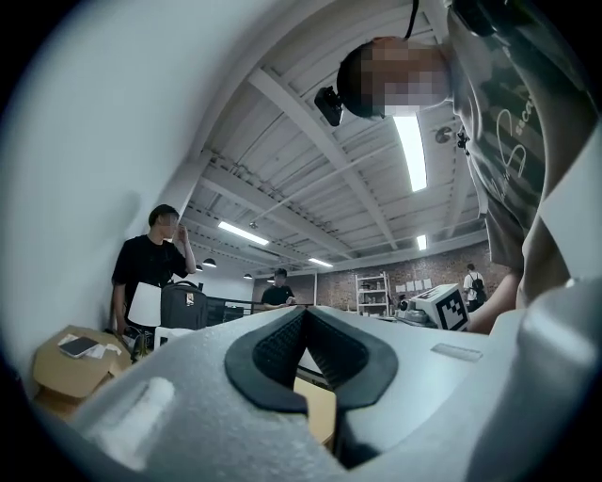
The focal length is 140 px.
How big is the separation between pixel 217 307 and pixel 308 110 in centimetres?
432.7

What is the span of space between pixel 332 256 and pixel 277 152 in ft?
14.52

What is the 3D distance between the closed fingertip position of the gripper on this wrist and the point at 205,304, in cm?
93.5

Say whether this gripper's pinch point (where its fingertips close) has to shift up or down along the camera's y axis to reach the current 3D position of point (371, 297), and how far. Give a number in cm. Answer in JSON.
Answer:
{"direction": "down", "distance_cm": 196.5}

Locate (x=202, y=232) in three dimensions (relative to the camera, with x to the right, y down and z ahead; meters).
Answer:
(-3.786, -0.209, 4.717)

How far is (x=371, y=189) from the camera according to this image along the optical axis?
7.888ft

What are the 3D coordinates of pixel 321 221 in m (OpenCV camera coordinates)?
(0.471, -0.435, 3.611)

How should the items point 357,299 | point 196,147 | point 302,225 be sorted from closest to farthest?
point 196,147 < point 302,225 < point 357,299

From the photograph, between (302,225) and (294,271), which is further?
(294,271)

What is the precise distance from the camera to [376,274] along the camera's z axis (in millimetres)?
4781

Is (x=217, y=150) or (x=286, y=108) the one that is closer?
(x=286, y=108)

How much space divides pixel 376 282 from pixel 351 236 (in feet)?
6.33

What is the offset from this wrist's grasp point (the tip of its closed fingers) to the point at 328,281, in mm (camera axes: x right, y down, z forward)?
(1039, 1671, 5454)

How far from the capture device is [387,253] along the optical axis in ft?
15.14

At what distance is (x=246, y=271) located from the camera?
19.847 feet

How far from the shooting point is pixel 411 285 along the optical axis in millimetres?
3989

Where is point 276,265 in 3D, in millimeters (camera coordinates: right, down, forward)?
(-1070, 1057, 5543)

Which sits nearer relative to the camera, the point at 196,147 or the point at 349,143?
the point at 196,147

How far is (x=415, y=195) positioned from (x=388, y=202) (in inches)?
22.17

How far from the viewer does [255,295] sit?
595.4 cm

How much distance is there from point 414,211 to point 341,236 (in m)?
2.16

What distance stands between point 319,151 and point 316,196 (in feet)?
3.28

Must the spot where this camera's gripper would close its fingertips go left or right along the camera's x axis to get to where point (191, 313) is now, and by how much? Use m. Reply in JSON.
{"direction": "left", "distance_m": 0.631}

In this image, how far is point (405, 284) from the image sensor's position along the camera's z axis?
410.7 cm

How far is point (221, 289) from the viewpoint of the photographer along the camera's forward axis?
5069 mm

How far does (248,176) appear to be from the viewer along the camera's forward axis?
227.9 cm

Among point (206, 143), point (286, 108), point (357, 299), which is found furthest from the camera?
point (357, 299)
